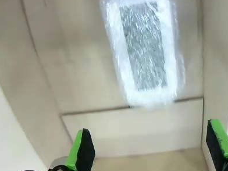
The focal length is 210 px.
Prompt: Which one is more in the foreground, the spot at pixel (x=209, y=67) or the wrapped clock @ (x=143, y=47)? Return JSON.
Response: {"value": "wrapped clock @ (x=143, y=47)"}

Prompt: Which one is more in the foreground, the spot at pixel (x=203, y=170) or the cardboard box @ (x=216, y=32)? Return JSON.
Response: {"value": "cardboard box @ (x=216, y=32)"}

Prompt: Which one is more in the foreground, the spot at pixel (x=60, y=57) or the spot at pixel (x=215, y=60)? Return JSON.
Response: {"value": "spot at pixel (x=215, y=60)"}

Prompt: depth from camera for the spot at pixel (x=59, y=131)
Measure in centimetres. Return JSON.
Response: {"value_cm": 36.2}

Prompt: Estimate how far from the lens the spot at pixel (x=84, y=102) is. Measure in centimetres. Return JSON.
Response: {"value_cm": 35.4}

